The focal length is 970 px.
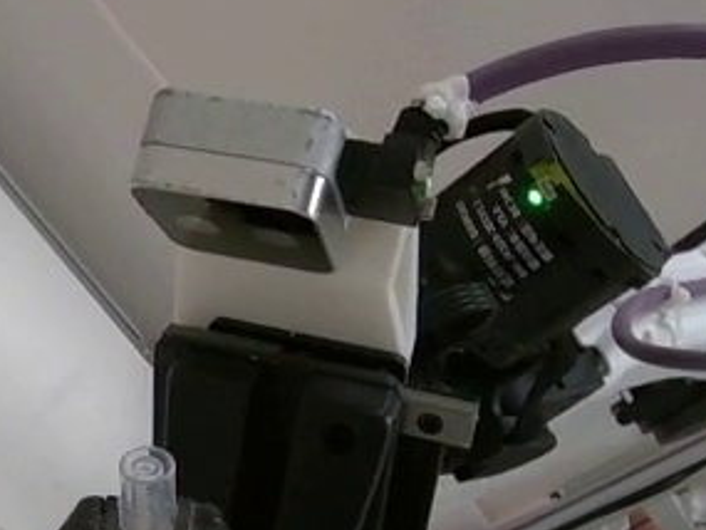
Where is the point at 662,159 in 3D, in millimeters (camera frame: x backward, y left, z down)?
(-836, -241, -79)

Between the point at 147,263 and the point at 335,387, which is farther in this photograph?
the point at 147,263

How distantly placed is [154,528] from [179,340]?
0.347 ft

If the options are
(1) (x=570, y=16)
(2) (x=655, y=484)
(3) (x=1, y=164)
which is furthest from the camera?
(2) (x=655, y=484)

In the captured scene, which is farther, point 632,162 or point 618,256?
point 632,162

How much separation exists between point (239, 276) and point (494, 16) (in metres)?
0.62

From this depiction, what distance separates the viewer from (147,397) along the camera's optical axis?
81.7 cm

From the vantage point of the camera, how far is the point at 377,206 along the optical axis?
0.22 metres

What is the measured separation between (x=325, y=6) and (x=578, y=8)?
19.1 cm

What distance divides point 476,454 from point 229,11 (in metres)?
0.56

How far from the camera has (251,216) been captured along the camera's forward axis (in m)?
0.20

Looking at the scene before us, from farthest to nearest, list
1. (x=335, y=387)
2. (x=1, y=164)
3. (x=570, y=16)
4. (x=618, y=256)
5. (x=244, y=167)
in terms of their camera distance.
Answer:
(x=1, y=164) > (x=570, y=16) > (x=618, y=256) > (x=335, y=387) > (x=244, y=167)

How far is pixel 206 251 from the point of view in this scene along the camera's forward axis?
9.19 inches

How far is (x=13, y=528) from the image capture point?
0.57m

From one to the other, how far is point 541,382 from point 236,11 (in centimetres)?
55.3

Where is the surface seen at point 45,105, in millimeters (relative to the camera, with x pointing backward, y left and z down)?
(-853, 271, -142)

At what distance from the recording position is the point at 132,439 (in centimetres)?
75.6

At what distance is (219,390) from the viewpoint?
219 millimetres

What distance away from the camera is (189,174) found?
0.20 m

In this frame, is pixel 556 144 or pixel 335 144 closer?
pixel 335 144

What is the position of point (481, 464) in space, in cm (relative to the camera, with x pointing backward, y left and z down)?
(-35.5, -4.6, 7.2)

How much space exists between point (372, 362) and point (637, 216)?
0.380 ft

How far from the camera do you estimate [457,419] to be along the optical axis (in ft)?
0.75
